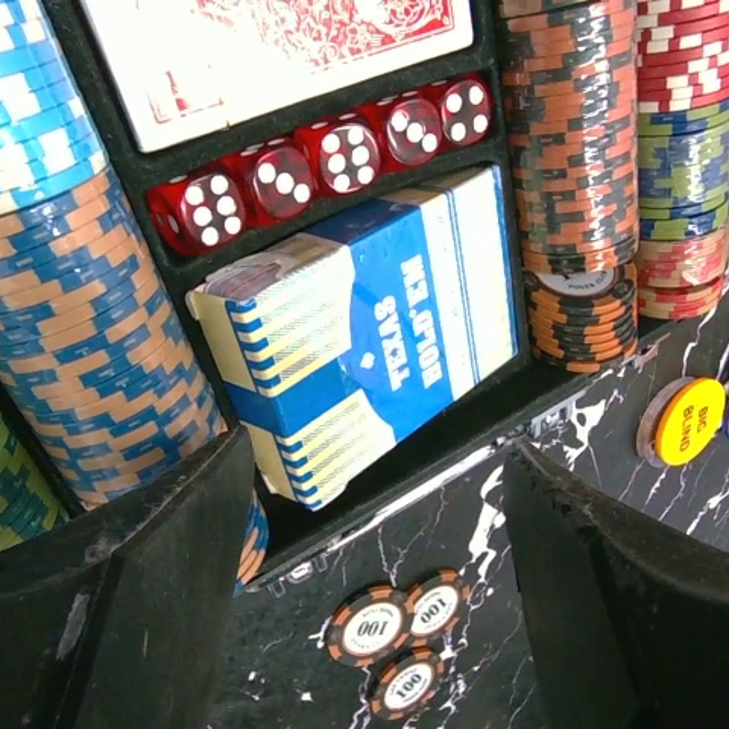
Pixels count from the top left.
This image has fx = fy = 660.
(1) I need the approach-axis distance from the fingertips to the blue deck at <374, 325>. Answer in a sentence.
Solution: In the pointing direction, the distance still to close between the jaws and the blue deck at <374, 325> is 4 centimetres.
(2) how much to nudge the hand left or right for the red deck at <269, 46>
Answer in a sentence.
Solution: The lateral offset of the red deck at <269, 46> from the gripper fingertips is 2 centimetres left.
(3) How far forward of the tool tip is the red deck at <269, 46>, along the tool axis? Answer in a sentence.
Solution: Counting only the direction the gripper points, the red deck at <269, 46> is ahead of the jaw tips by 7 centimetres.
